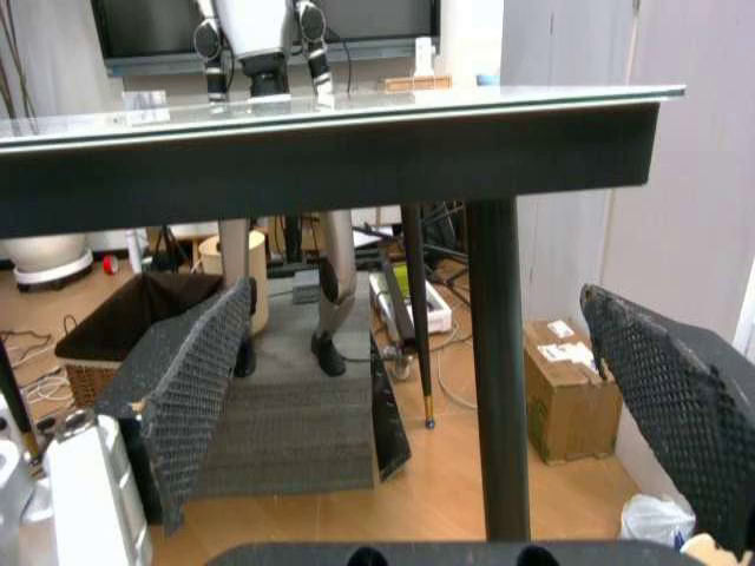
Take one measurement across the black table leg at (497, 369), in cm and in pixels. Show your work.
Actual span: about 4.8 cm
Edges: (476, 370), (523, 368)
Span in the image = sqrt((523 - 476)^2 + (370 - 368)^2) = 47 px
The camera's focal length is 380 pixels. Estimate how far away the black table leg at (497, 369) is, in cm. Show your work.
Distance from the camera = focal length * actual span / span in the image = 380 * 4.8 / 47 = 38.8 cm
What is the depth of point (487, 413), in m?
0.368
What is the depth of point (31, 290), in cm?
228.1
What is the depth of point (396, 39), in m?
2.290
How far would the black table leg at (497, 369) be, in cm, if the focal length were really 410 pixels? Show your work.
Distance from the camera = focal length * actual span / span in the image = 410 * 4.8 / 47 = 41.9 cm
